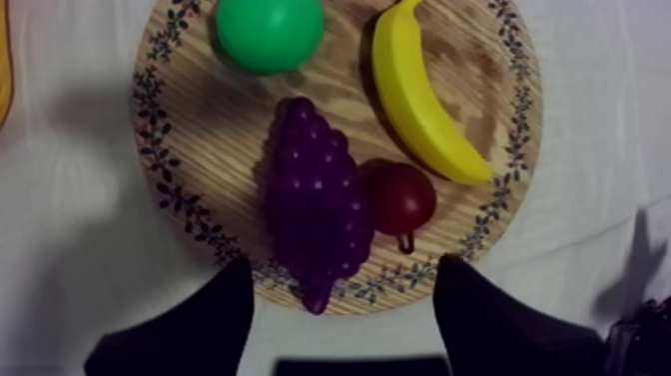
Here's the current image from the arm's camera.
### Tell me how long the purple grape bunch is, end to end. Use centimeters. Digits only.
11.4

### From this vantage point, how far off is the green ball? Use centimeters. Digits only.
20.3

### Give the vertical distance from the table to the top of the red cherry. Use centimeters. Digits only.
4.6

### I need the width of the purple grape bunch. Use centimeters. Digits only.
6.1

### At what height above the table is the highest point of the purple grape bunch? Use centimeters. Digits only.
5.3

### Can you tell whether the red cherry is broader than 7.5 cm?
no

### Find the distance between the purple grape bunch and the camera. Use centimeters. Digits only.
22.8

